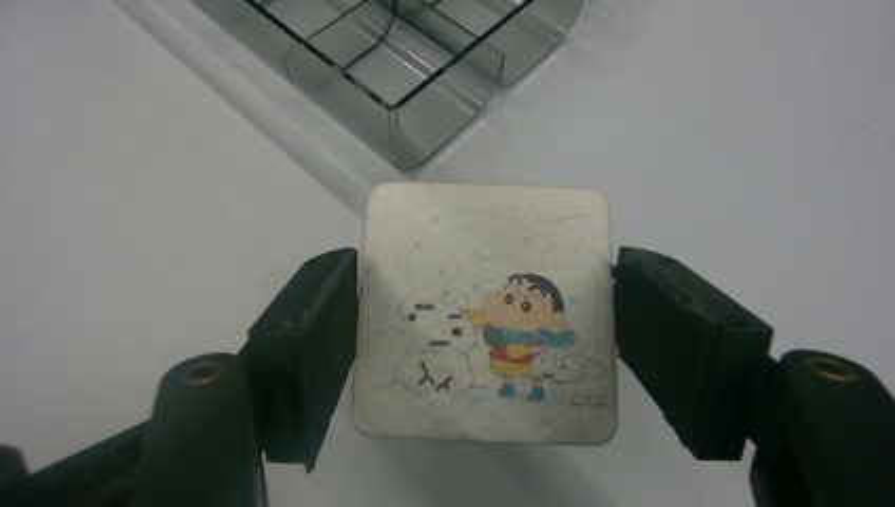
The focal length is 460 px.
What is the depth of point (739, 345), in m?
0.07
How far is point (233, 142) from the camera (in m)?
0.19
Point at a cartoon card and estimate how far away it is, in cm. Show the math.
Pixel: (486, 360)
Opposite edges: (484, 440), (491, 187)
Apparent size = sqrt((491 - 484)^2 + (440 - 187)^2) = 253 px
Real size ≈ 5.3 cm
Distance = focal length * real size / apparent size = 460 * 5.3 / 253 = 9.6 cm
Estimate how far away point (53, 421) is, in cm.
14.5
